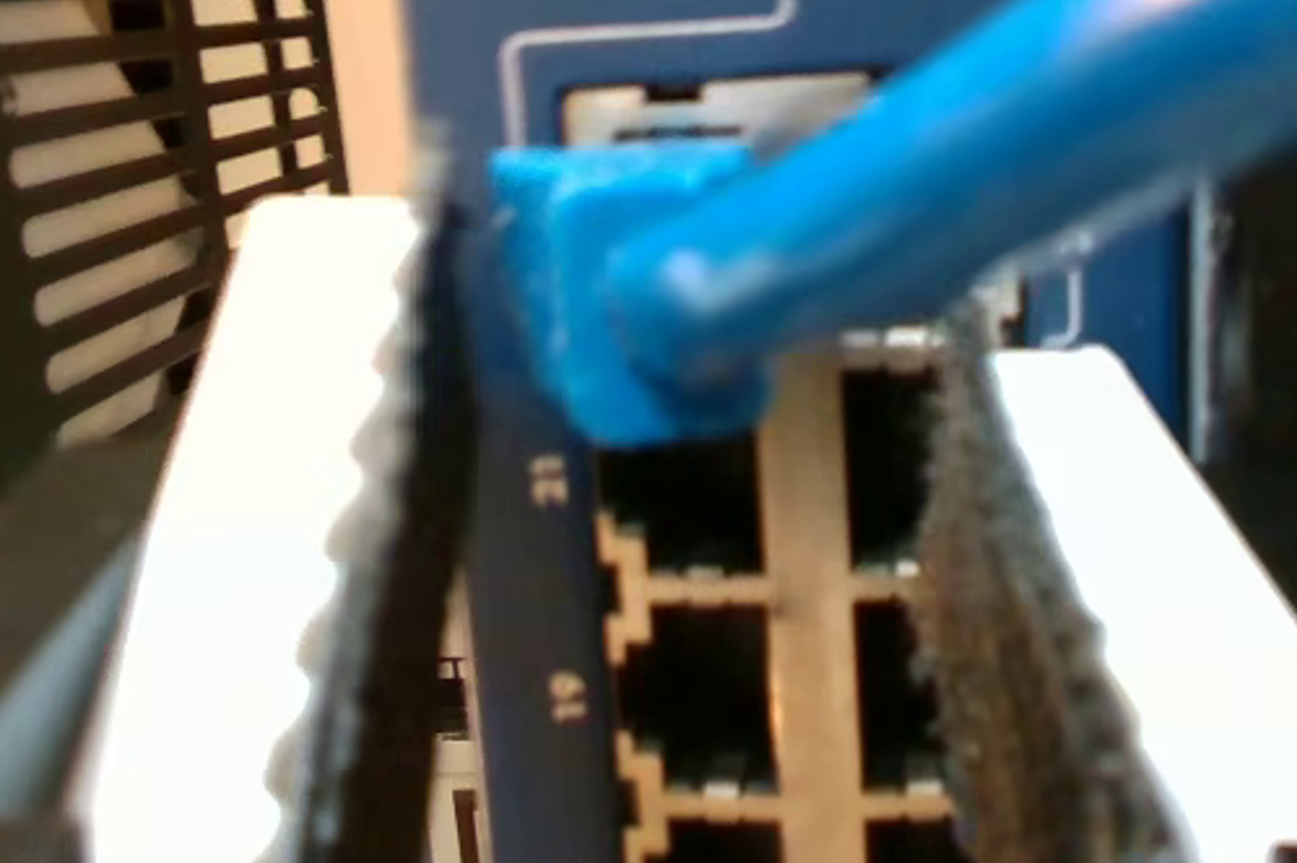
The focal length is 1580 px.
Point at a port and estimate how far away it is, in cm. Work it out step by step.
Location: (695, 682)
Opposite edges: (689, 610), (700, 792)
Size in the image = sqrt((700 - 689)^2 + (792 - 610)^2) = 182 px
Physical size ≈ 1.1 cm
Distance from the camera = focal length * physical size / size in the image = 1580 * 1.1 / 182 = 9.5 cm
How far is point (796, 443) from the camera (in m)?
0.09
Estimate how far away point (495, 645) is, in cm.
9.9
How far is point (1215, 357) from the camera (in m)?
0.08
